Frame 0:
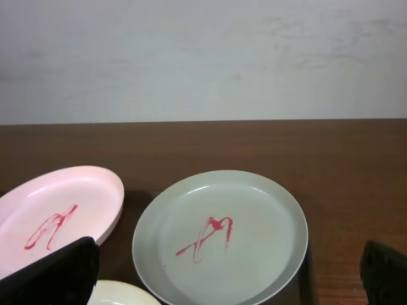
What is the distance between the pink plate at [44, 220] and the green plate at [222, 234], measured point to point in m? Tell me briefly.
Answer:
Around 0.237 m, point to point.
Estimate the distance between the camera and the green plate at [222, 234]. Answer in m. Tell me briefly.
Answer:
Maybe 0.321 m.
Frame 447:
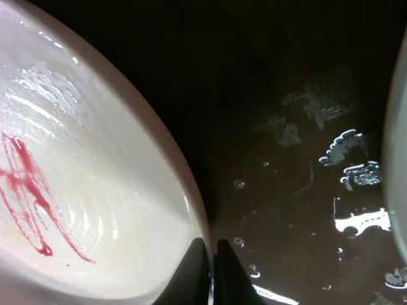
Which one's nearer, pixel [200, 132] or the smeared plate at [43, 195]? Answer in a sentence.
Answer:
Pixel [200, 132] is nearer.
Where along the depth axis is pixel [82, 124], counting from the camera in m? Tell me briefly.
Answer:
Somewhere near 0.092 m.
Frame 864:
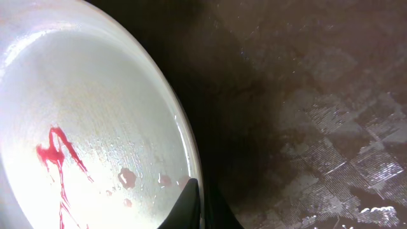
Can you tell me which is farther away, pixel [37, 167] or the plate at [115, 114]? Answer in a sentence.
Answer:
Pixel [37, 167] is more distant.
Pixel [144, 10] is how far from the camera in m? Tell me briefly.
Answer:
Estimated at 0.102 m.
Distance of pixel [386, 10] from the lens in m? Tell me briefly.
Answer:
About 0.072 m from the camera.
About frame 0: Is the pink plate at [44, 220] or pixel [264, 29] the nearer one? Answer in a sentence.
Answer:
It's the pink plate at [44, 220].
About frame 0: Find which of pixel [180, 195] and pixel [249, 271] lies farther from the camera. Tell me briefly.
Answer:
Looks like pixel [180, 195].
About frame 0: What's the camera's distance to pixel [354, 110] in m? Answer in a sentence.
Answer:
It's 0.571 m away.
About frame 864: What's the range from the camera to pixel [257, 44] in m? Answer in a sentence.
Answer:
That's 0.087 m.
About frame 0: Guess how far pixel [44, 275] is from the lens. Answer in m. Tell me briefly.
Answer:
Maybe 0.073 m.
